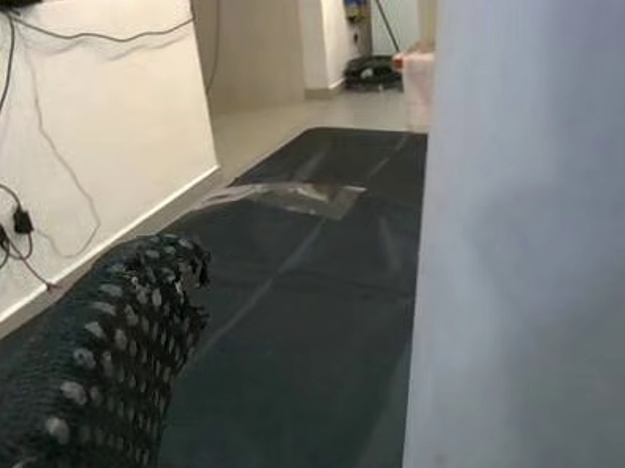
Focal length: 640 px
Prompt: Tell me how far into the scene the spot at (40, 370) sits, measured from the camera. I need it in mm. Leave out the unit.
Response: 67

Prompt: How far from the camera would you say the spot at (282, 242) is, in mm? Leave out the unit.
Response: 540

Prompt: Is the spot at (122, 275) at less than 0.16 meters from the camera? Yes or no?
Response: Yes

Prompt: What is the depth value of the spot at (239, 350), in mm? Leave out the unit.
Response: 408

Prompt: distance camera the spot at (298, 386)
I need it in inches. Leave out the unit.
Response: 14.7

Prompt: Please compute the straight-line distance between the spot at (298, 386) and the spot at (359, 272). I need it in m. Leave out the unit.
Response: 0.134

